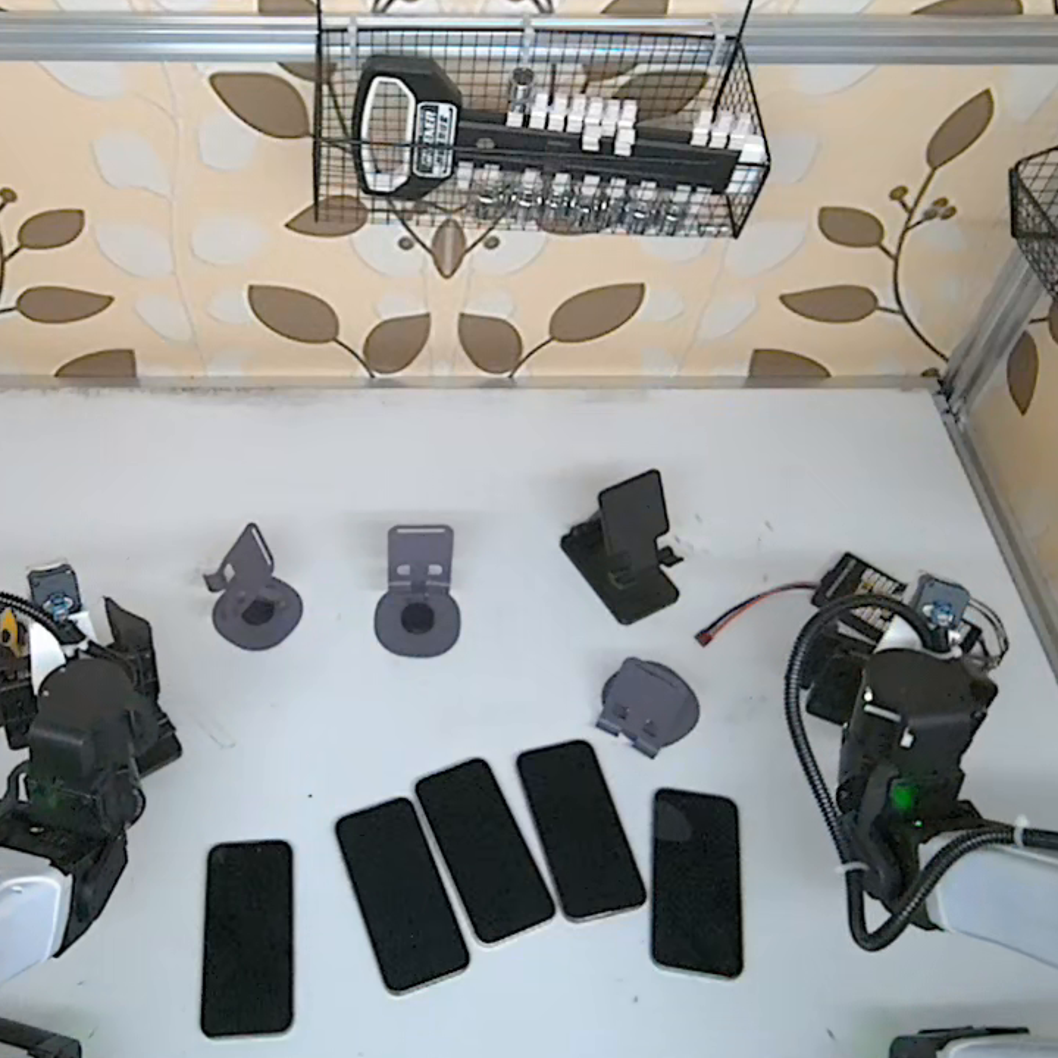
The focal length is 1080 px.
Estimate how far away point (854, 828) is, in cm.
71.0
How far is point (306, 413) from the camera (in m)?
1.220
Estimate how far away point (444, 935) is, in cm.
84.5
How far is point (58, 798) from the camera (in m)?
0.680
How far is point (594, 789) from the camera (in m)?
0.918
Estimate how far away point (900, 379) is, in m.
1.250
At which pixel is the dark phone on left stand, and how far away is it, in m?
(413, 922), 0.852 m
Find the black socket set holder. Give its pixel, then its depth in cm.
(412, 125), 85.1 cm
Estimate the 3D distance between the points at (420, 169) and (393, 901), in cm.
59.0
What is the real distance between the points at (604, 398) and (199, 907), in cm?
69.1
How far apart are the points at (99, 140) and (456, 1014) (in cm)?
83.5
